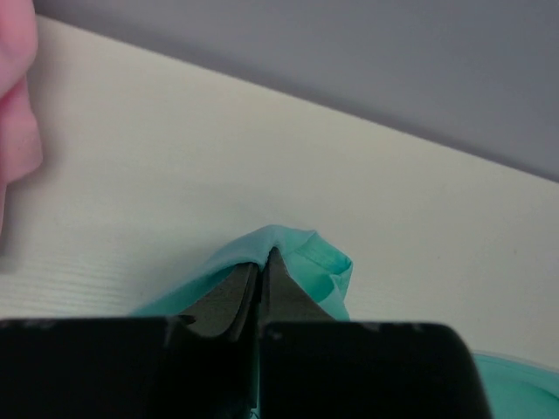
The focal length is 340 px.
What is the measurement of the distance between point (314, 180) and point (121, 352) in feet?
0.832

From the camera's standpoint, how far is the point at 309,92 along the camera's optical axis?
29.1cm

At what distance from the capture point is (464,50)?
8.80 inches

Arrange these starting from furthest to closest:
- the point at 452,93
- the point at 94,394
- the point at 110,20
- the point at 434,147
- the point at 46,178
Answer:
the point at 434,147, the point at 452,93, the point at 110,20, the point at 46,178, the point at 94,394

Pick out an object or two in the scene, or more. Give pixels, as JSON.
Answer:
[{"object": "cloth", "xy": [307, 263]}]

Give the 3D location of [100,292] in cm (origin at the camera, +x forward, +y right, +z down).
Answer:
(21.0, -11.0, 4.9)

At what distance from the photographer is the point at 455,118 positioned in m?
0.299

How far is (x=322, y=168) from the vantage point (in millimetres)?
283

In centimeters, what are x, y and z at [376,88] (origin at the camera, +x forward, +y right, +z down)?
(27.4, 7.9, -10.0)

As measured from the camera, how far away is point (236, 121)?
0.872ft

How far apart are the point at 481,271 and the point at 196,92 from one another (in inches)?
11.71

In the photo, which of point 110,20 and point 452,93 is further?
point 452,93

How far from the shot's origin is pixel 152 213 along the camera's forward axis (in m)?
0.231

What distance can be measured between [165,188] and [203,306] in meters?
0.170

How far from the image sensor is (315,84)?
0.913ft

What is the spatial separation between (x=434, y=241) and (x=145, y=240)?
24.2 centimetres

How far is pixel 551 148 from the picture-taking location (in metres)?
0.327

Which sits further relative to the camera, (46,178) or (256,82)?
(256,82)
